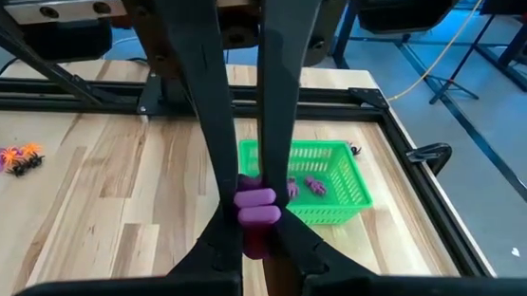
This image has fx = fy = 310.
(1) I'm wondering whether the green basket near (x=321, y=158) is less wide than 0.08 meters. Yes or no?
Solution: no
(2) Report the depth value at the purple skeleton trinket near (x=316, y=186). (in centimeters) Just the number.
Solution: 43.8
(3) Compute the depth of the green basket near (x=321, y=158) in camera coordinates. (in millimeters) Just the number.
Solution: 452
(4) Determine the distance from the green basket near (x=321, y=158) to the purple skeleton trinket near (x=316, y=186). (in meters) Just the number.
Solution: 0.043
